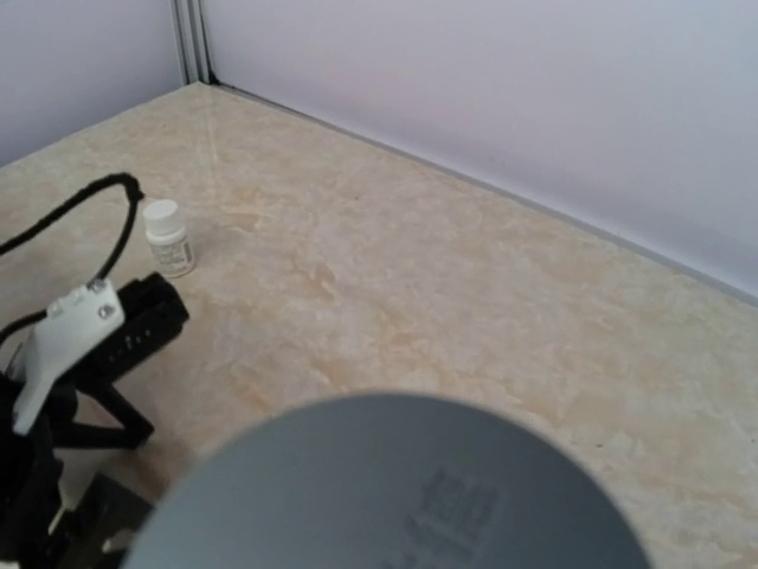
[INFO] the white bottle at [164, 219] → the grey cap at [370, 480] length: 44.1 centimetres
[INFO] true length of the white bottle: 6.5 centimetres
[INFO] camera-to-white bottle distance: 45.9 centimetres
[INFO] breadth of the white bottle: 3.1 centimetres
